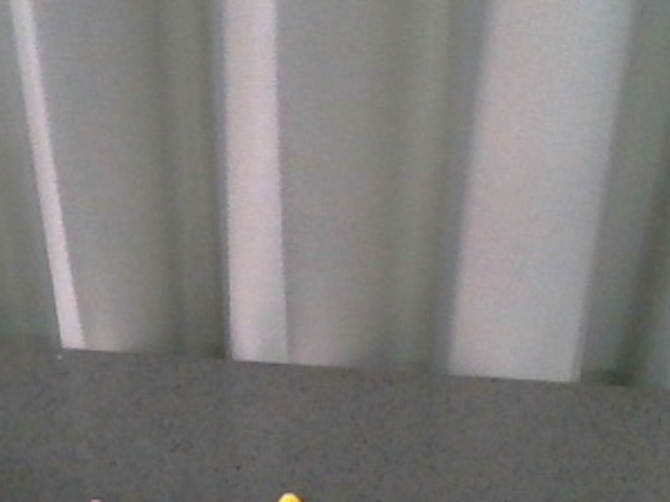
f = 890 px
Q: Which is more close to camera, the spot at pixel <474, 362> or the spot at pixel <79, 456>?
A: The spot at pixel <79, 456>.
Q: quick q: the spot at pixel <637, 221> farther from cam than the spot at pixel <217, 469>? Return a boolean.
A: True
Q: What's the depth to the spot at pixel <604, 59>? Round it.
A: 54 cm.
